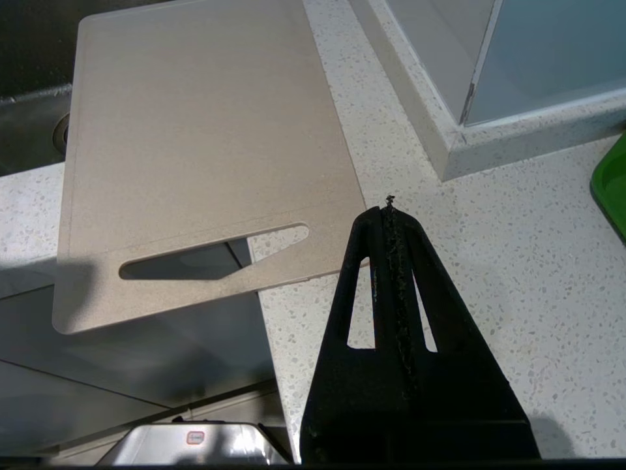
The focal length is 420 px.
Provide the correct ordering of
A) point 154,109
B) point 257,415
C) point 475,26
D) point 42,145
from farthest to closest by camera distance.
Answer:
1. point 257,415
2. point 42,145
3. point 154,109
4. point 475,26

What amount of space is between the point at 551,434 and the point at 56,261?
1.225ft

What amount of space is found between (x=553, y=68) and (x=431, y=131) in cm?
9.4

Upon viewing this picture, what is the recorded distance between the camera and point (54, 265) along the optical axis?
348 millimetres

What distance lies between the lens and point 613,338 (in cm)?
25.7

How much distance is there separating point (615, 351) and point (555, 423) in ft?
0.211

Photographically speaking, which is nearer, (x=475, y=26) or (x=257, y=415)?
(x=475, y=26)

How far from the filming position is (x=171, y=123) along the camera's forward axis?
1.293 feet

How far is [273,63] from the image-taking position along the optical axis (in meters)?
0.418

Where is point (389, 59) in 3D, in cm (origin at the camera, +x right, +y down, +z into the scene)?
(7.1, -16.2, 38.2)

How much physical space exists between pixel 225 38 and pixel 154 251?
9.66 inches

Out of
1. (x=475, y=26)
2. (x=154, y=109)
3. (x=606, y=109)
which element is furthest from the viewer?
(x=154, y=109)

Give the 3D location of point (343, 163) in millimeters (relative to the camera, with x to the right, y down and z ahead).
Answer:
(26, -60, 353)

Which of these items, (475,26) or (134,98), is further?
(134,98)

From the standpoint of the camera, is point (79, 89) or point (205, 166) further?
point (79, 89)

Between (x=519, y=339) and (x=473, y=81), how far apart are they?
0.575 feet

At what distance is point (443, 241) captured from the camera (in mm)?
309

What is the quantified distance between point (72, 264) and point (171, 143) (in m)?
0.128

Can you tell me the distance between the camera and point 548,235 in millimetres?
300

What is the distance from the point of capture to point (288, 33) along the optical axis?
43.8cm

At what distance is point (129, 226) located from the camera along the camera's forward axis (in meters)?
0.346

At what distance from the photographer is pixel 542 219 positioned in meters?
0.307

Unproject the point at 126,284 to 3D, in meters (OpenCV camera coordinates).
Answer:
(-0.137, 0.036, 0.321)
